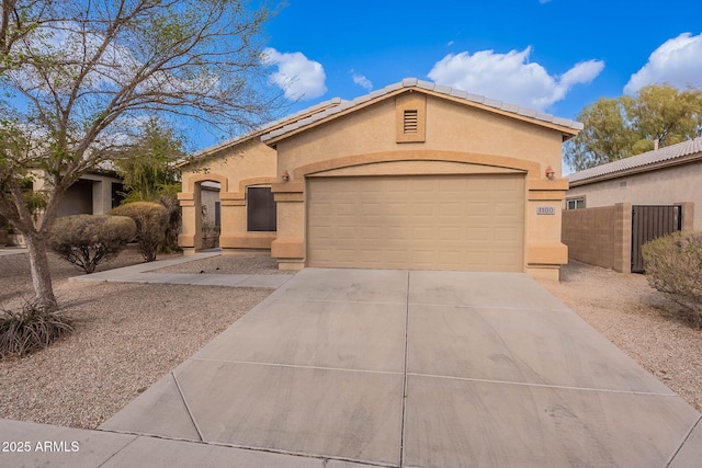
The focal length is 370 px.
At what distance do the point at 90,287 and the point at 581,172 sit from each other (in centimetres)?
2456

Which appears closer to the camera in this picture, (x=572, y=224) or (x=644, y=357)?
(x=644, y=357)

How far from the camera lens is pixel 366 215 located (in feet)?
30.5

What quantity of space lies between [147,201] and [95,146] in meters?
8.94

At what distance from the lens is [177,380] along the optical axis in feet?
12.7

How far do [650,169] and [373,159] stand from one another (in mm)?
11299

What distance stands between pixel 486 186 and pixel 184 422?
7.82m

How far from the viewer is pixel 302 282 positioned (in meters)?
7.97

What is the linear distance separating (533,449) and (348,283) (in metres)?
5.27

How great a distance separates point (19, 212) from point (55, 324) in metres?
2.32

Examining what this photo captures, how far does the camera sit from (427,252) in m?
9.02

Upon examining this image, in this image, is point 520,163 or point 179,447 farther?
point 520,163

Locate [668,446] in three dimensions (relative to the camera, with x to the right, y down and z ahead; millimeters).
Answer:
(2415, 1618, 2842)

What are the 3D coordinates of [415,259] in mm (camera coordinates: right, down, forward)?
(1558, 612, 9070)

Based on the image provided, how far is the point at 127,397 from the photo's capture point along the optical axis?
3.57 metres

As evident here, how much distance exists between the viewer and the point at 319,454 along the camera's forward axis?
9.09 feet

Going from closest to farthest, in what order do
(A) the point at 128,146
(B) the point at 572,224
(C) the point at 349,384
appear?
1. (C) the point at 349,384
2. (A) the point at 128,146
3. (B) the point at 572,224

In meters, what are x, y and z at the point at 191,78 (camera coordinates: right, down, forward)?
(-2.78, -2.71, 6.50)

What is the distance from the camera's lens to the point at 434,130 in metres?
8.86

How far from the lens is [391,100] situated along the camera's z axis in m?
8.93

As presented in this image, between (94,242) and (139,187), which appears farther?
(139,187)

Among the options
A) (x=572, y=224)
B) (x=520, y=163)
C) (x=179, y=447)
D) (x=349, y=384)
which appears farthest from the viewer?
(x=572, y=224)

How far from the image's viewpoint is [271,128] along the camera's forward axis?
1288 cm
